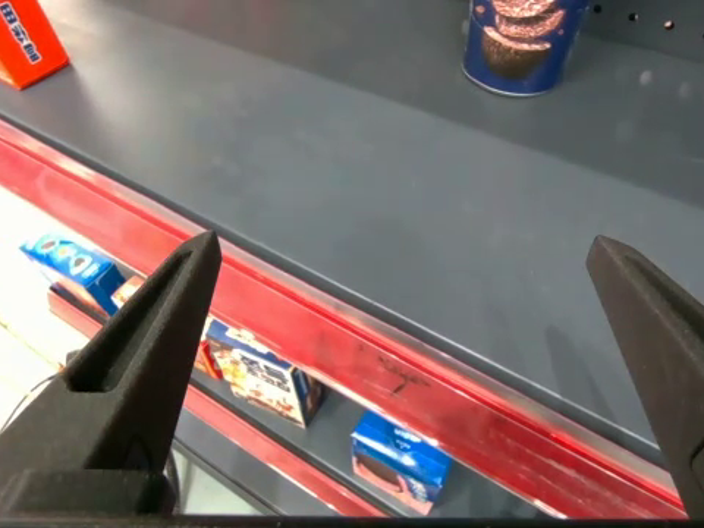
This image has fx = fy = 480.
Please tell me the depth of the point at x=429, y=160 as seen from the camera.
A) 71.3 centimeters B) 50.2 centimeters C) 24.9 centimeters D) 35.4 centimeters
C) 24.9 centimeters
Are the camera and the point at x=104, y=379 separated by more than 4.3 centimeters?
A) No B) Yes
B) Yes
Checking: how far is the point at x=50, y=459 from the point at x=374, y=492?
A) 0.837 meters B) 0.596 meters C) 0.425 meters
C) 0.425 meters
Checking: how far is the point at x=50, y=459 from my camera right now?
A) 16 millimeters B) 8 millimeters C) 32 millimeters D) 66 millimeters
D) 66 millimeters
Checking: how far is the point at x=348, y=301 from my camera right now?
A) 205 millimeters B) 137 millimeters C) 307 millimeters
A) 205 millimeters
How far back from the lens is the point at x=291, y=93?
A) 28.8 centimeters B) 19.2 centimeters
A) 28.8 centimeters
